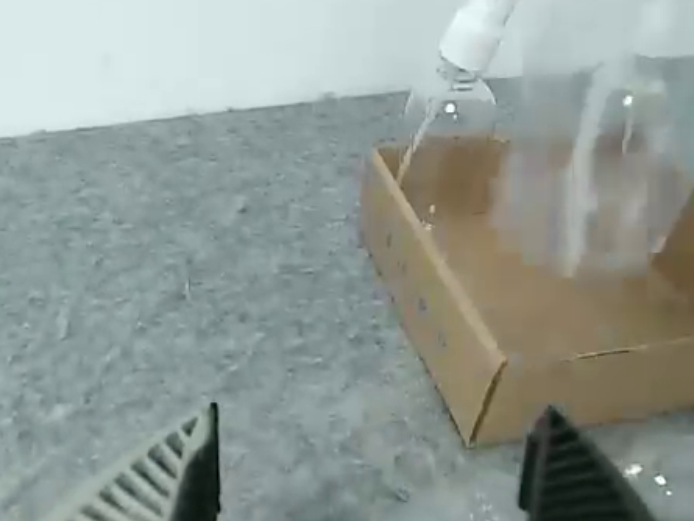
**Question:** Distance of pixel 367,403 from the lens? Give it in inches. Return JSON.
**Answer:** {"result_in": 10.8}

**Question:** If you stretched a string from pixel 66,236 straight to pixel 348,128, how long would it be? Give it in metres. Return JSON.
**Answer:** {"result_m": 0.182}

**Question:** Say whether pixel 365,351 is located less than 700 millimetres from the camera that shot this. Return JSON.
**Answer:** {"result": true}

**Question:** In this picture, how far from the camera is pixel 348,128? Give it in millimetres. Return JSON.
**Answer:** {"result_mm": 435}

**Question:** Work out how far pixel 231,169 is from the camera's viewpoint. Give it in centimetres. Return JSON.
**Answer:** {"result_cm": 39.1}

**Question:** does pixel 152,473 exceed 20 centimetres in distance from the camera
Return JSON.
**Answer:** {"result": false}

